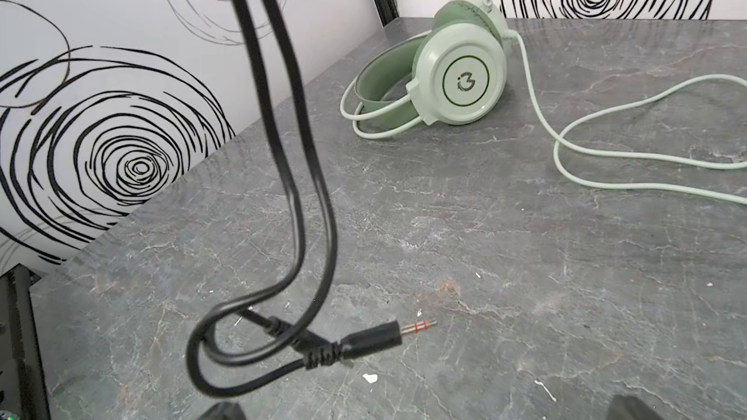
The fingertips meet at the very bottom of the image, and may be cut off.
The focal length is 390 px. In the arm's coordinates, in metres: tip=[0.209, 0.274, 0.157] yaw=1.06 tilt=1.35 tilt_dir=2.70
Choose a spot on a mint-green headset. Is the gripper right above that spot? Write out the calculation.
Mint-green headset: pixel (451, 62)
Spot straight below the gripper: below the picture
Error right in the picture ≈ 0.015 m
Error up in the picture ≈ 0.345 m
Picture right, in the arm's axes = (cos(yaw), sin(yaw)) = (cos(1.06), sin(1.06)) = (0.489, 0.872)
Picture up, in the arm's axes = (-sin(yaw), cos(yaw)) = (-0.872, 0.489)
Move = error right * picture right + error up * picture up = 0.015 * (0.489, 0.872) + 0.345 * (-0.872, 0.489) = (-0.294, 0.182) m
New position = tip + move = (0.209, 0.274) + (-0.294, 0.182) = (-0.085, 0.456) m
Distance to move = sqrt((-0.294)^2 + 0.182^2) = 0.346 m
Lined up (within 0.02 m)? 0.346 >= 0.02, so no
